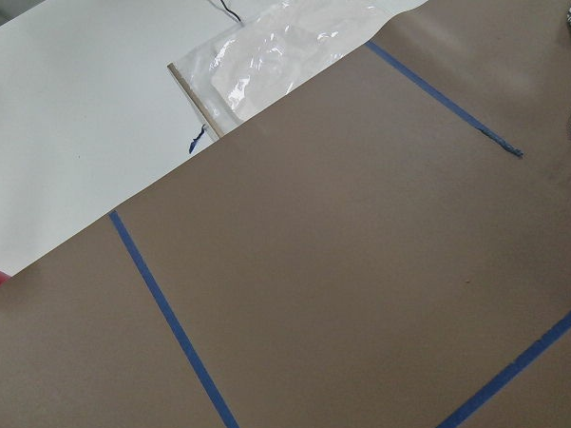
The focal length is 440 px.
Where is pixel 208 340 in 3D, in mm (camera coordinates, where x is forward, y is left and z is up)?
(449, 78, -128)

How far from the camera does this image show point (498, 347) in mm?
398

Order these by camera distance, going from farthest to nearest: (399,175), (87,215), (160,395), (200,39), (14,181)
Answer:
(200,39) > (14,181) > (87,215) > (399,175) > (160,395)

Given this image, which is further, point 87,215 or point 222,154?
point 87,215

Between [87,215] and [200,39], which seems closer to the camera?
[87,215]

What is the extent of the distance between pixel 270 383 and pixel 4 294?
33.5cm

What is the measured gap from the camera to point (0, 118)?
32.07 inches

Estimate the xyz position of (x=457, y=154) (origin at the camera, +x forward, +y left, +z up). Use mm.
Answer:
(498, -194, 67)

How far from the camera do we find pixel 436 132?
20.31 inches

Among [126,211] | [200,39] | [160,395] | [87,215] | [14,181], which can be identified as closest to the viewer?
[160,395]

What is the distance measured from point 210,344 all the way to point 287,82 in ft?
1.500

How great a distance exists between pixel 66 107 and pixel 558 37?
776 millimetres

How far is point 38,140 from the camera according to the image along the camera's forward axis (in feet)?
2.531

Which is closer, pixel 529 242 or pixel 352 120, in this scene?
pixel 529 242

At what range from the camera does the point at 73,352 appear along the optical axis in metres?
0.467

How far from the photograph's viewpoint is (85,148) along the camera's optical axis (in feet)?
2.438

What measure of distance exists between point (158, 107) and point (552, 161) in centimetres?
59.3

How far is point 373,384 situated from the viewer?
402 millimetres

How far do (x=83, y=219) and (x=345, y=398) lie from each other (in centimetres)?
48.5

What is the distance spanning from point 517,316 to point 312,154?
0.276m

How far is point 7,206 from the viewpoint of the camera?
2.342 feet

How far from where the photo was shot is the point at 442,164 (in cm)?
49.5

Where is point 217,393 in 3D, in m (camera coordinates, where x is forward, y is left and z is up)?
(0.423, 0.065, -0.172)
